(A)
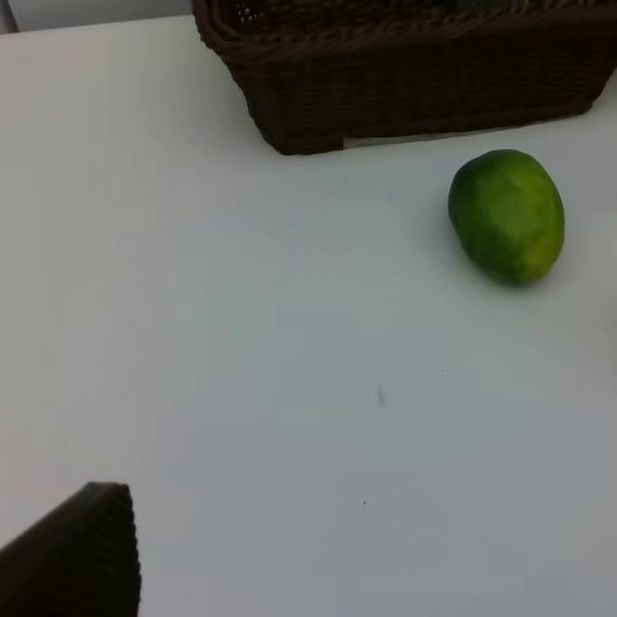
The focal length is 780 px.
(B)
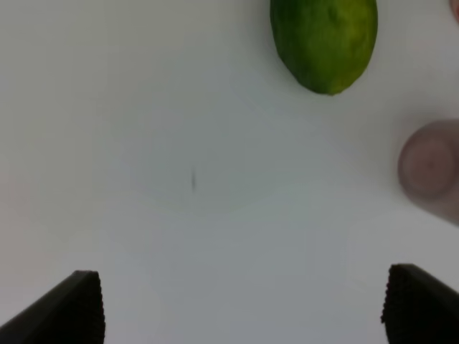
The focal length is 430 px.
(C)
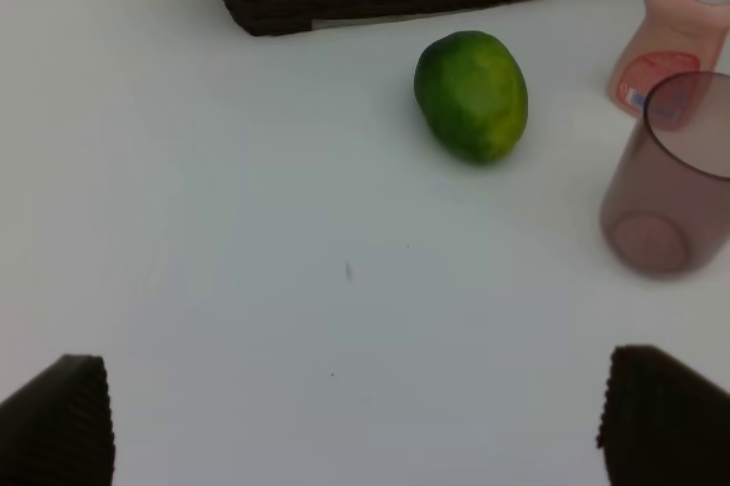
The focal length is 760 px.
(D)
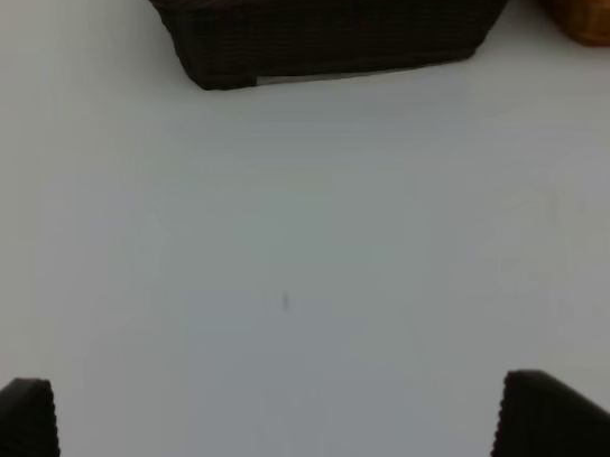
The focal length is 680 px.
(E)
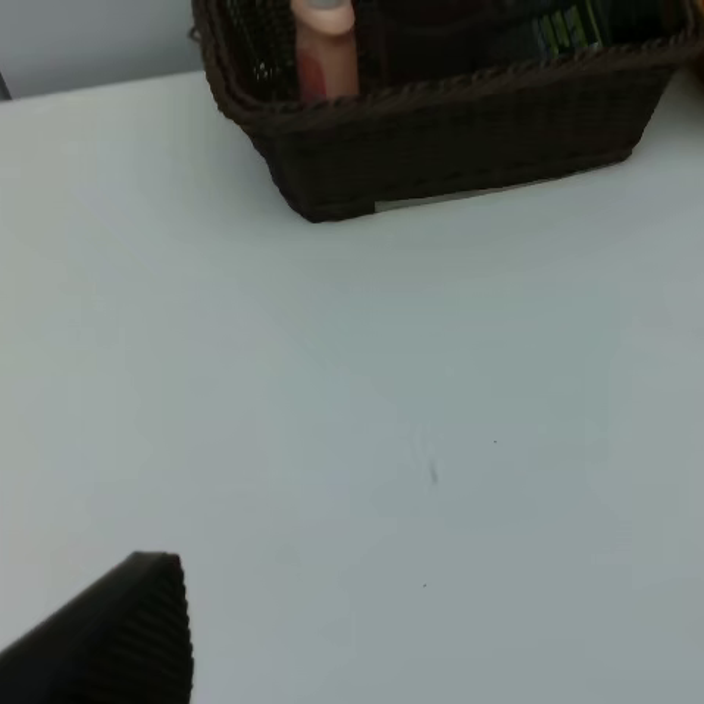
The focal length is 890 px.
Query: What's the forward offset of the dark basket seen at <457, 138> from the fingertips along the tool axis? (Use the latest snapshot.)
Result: approximately 444 mm
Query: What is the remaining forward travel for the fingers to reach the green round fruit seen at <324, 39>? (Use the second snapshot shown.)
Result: approximately 146 mm
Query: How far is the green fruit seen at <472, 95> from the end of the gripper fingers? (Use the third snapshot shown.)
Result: approximately 335 mm
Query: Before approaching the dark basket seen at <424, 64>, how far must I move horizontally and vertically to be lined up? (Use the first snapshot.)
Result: 35 mm to the right / 27 mm up
